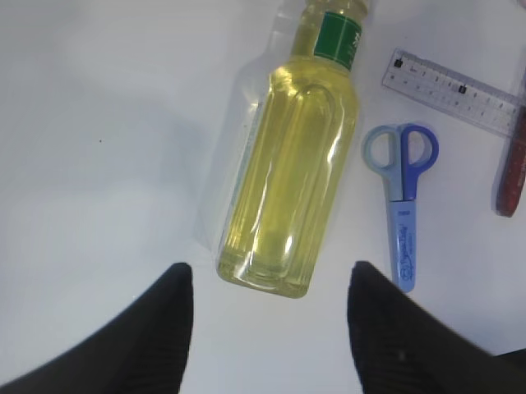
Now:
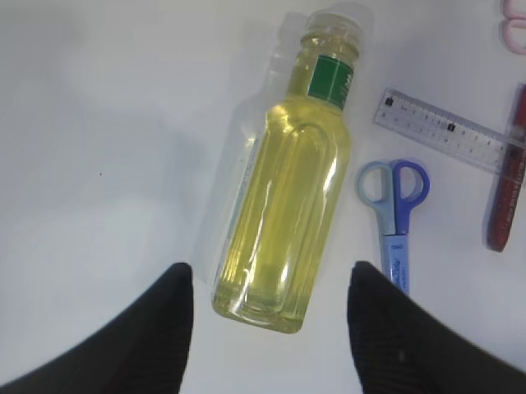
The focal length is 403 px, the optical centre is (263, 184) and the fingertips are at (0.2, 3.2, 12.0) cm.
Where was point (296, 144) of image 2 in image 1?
[301, 108]
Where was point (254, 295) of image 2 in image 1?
[259, 262]
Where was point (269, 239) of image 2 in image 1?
[273, 205]
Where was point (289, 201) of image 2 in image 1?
[293, 166]
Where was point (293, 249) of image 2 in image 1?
[298, 215]
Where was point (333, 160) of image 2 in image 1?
[339, 123]
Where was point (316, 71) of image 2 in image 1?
[322, 29]
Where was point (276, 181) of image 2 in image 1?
[280, 146]
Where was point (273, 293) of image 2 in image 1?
[278, 259]
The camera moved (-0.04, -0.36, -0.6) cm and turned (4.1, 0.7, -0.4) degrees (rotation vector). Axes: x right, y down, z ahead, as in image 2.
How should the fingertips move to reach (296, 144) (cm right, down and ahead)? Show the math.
In image 1: (301, 108)
Lens distortion: small
Without the rotation = (301, 108) rotated by (-4.1, -0.7, 0.4) degrees = (296, 138)
Shift in y = 138 - 144 = -6 px, too small to triangulate
Estimated depth ≈ 24.7 cm
Right of the camera = (x - centre x) * depth / focal length = (296 - 263) * 24.7 / 403 = 2.0 cm
Down from the camera = (y - centre y) * depth / focal length = (144 - 184) * 24.7 / 403 = -2.5 cm
Offset = (right, down, depth) - fingertips = (2.0, -2.5, 24.7) - (0.2, 3.2, 12.0) = (1.8, -5.7, 12.7) cm
Between the fingers? no
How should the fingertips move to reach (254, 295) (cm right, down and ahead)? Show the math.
In image 1: (259, 262)
Lens distortion: small
Without the rotation = (259, 262) rotated by (-4.1, -0.7, 0.4) degrees = (253, 292)
Shift in y = 292 - 295 = -3 px, too small to triangulate
Estimated depth ≈ 24.1 cm
Right of the camera = (x - centre x) * depth / focal length = (254 - 263) * 24.1 / 403 = -0.5 cm
Down from the camera = (y - centre y) * depth / focal length = (295 - 184) * 24.1 / 403 = 6.6 cm
Offset = (right, down, depth) - fingertips = (-0.5, 6.6, 24.1) - (0.2, 3.2, 12.0) = (-0.7, 3.4, 12.1) cm
Between the fingers? no
